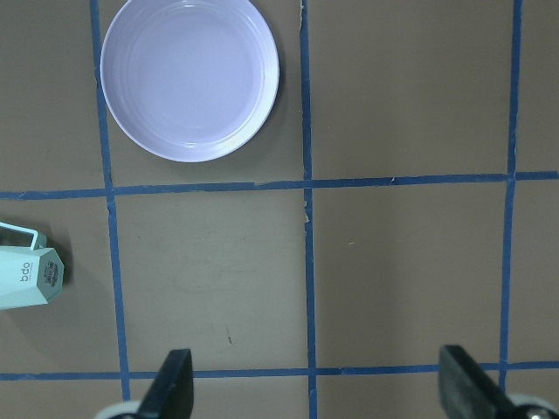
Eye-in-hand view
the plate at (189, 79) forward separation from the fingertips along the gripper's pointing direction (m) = 0.332
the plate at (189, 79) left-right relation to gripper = left
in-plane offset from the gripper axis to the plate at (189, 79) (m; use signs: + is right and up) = [-0.122, 0.174]
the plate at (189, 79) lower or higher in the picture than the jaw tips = higher
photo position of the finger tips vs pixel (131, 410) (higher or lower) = higher
